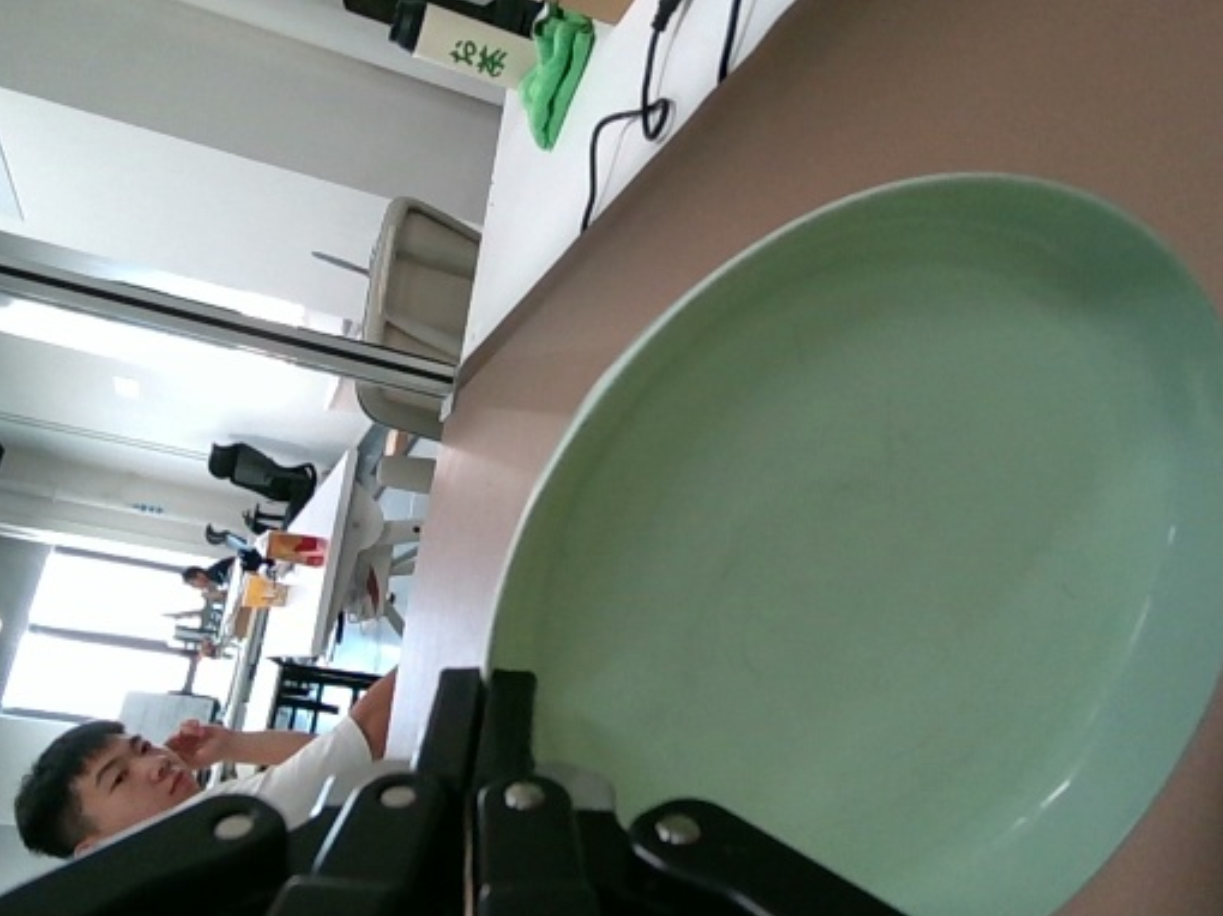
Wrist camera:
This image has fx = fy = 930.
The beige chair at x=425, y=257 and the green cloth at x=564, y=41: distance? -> 56.7 centimetres
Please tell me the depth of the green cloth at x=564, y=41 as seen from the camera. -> 107.9 centimetres
